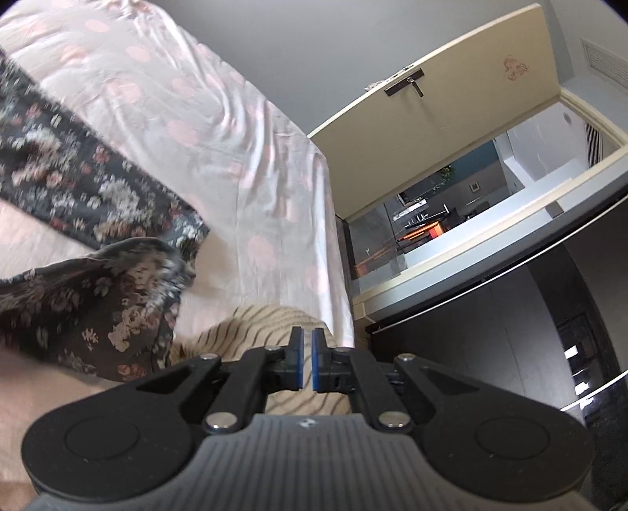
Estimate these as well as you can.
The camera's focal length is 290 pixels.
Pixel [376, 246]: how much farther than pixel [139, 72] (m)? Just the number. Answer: 2.57
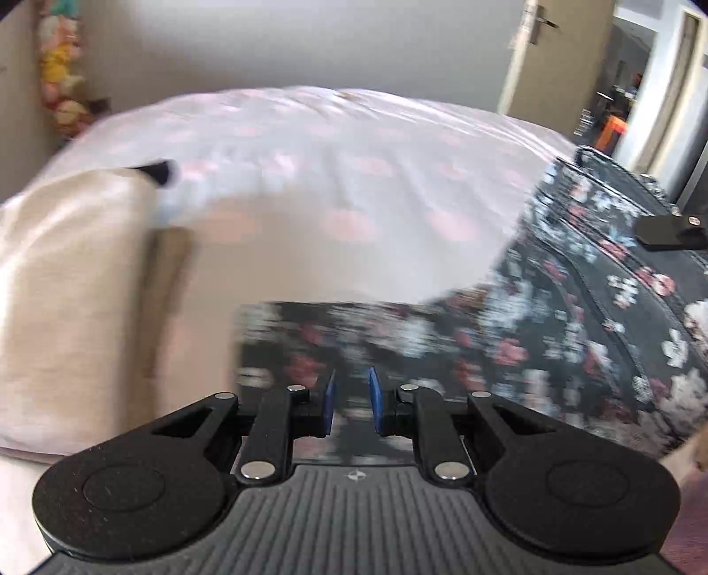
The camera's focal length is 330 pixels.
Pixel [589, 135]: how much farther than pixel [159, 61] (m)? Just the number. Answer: 1.53
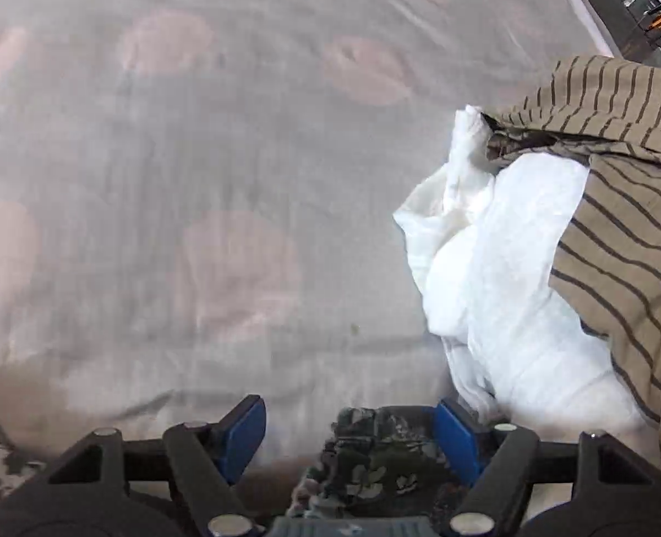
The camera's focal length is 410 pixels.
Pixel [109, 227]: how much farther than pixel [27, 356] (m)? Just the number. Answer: 0.03
